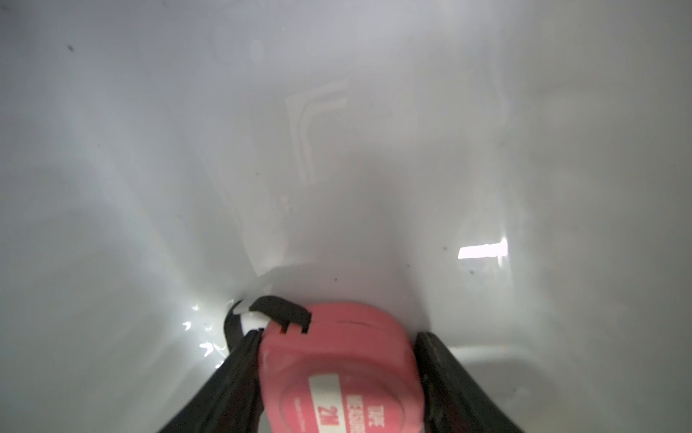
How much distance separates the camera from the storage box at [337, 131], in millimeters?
~70mm
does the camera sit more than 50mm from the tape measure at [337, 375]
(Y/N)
Y
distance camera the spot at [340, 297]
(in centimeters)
~9cm
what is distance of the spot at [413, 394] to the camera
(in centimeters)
~8cm
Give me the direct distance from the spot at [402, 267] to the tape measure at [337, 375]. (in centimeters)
~4cm
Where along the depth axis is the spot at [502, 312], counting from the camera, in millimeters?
~83mm
